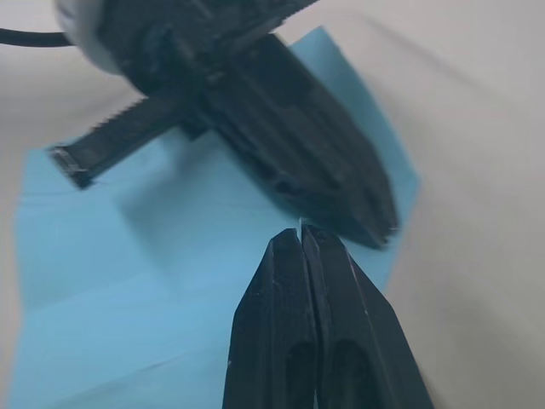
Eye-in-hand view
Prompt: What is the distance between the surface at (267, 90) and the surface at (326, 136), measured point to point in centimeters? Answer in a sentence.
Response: The straight-line distance between the surface at (267, 90) and the surface at (326, 136) is 2.2 cm.

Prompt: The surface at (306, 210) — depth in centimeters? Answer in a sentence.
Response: The surface at (306, 210) has a depth from the camera of 10.0 cm.

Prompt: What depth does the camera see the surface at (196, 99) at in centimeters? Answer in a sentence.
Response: The camera is separated from the surface at (196, 99) by 10.2 cm.

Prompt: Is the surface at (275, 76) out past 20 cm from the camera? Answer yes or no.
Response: no

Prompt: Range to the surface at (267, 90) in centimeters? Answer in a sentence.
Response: Judging by eye, the surface at (267, 90) is 9.9 cm from the camera.

